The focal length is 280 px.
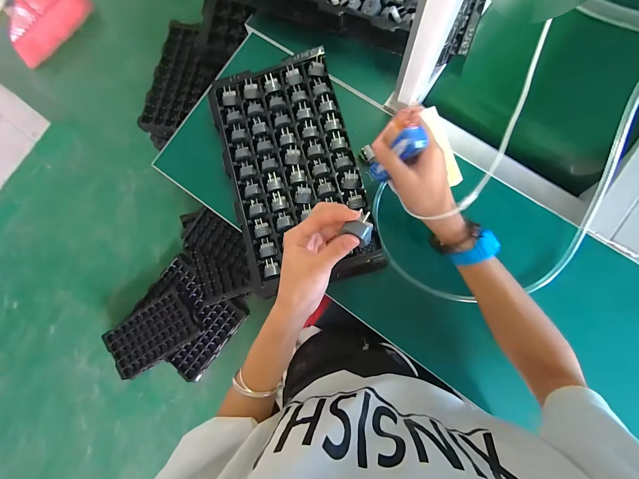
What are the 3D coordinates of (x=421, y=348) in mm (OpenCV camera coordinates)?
(152, 163, 417)

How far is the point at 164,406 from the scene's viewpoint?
1.218 meters

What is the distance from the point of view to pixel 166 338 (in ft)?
3.824

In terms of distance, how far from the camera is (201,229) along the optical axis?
41.84 inches

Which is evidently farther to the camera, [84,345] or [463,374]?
[84,345]

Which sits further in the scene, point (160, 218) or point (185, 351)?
point (160, 218)

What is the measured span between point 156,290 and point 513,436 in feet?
4.362

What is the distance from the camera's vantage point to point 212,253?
1070 mm

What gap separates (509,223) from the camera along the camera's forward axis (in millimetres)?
433

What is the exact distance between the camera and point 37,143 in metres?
1.391

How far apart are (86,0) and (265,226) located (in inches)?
79.88

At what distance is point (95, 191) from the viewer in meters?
1.433

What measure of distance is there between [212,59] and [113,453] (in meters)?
1.655

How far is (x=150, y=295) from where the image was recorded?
123.4cm

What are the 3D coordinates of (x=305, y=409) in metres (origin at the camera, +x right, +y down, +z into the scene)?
(-0.015, 0.181, 0.297)

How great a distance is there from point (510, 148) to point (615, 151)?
219mm

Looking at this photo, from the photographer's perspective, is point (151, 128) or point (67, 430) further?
point (67, 430)

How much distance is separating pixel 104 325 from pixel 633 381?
1.708 m

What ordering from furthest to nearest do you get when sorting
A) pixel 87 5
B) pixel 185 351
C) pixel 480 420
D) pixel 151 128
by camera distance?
pixel 87 5, pixel 185 351, pixel 151 128, pixel 480 420

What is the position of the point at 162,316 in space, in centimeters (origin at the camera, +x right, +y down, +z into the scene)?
(-66.0, 32.6, 117.8)

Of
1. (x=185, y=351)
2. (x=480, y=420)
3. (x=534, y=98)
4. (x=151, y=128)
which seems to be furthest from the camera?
(x=185, y=351)

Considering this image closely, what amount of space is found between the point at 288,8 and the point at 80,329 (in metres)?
1.570

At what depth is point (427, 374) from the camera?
401mm
